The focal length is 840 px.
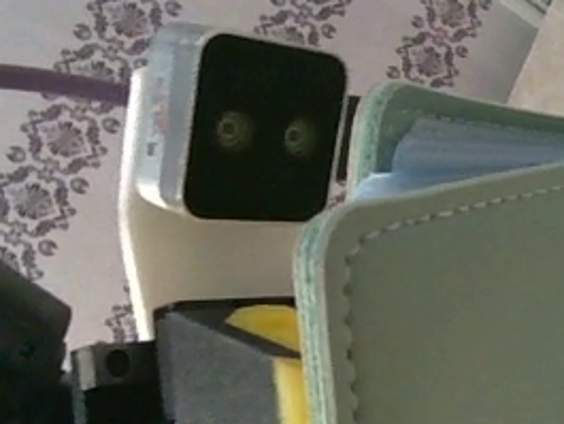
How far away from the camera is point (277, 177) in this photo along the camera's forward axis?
7.98 inches

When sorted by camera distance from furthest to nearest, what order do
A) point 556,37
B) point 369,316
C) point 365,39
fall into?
point 365,39
point 556,37
point 369,316

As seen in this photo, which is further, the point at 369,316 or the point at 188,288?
the point at 188,288

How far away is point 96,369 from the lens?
180mm

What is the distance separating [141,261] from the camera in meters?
0.199

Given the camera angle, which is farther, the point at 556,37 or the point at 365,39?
the point at 365,39

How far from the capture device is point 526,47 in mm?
886

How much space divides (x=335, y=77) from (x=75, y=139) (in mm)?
584

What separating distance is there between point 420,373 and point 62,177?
0.703 meters

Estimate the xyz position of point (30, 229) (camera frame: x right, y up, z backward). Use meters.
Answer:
(-0.212, -0.016, -0.745)

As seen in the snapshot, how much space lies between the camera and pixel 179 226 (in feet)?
0.653

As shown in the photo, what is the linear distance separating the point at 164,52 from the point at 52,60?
0.589 metres

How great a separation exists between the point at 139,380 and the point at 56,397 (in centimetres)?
6.1

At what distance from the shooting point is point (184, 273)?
0.200m

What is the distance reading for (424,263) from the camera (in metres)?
0.080

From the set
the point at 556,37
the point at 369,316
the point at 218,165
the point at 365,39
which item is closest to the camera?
the point at 369,316

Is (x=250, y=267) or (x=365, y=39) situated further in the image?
(x=365, y=39)

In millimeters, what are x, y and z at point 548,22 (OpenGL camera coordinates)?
(258, 184, -803)

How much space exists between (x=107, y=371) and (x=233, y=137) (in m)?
0.058

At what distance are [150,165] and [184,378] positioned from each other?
0.060m

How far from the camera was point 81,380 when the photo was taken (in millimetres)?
180

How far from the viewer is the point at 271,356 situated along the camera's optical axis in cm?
13.0

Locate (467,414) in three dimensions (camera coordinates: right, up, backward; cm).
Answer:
(2.0, -2.1, -8.6)
